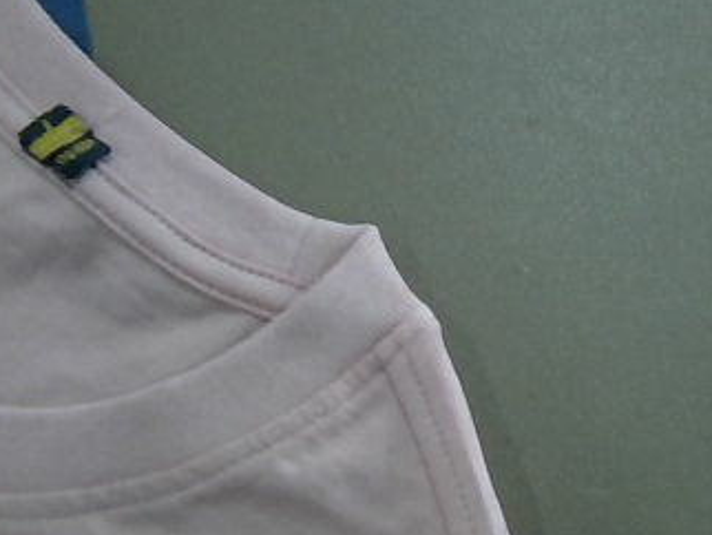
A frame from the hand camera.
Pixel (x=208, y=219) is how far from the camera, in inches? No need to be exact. Depth: 8 inches.
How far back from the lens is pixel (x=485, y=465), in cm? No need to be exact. Its depth is about 19 centimeters.
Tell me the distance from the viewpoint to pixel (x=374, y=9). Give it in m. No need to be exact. I'd estimate 0.22 meters.
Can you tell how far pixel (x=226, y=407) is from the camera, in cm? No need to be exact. 19 centimeters from the camera.
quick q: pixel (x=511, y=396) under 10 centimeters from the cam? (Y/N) N.
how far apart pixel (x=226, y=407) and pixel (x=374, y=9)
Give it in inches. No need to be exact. Close to 4 inches.
